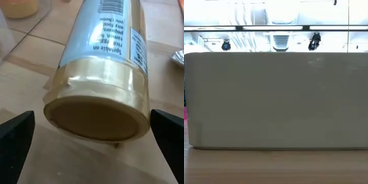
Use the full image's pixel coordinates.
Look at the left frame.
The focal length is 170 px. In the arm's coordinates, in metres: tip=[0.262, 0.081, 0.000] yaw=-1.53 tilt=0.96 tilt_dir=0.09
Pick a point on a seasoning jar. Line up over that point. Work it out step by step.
Seasoning jar: at (102, 66)
Spot straight below the gripper: (97, 120)
Offset right in the image ≈ 0.003 m
Offset up in the image ≈ 0.011 m
Image right, in the arm's axes = (cos(yaw), sin(yaw)) = (cos(-1.53), sin(-1.53)) = (0.041, -0.999)
Image up, in the arm's axes = (-sin(yaw), cos(yaw)) = (0.999, 0.041)
Move = offset right × image right + offset up × image up = 0.003 × (0.041, -0.999) + 0.011 × (0.999, 0.041) = (0.011, -0.003) m
Goal = tip + move = (0.262, 0.081) + (0.011, -0.003) = (0.273, 0.078) m
Length of the move = √(0.011² + (-0.003)²) = 0.011 m
Lined up before the move (within 0.02 m)? 0.011 < 0.02, so yes
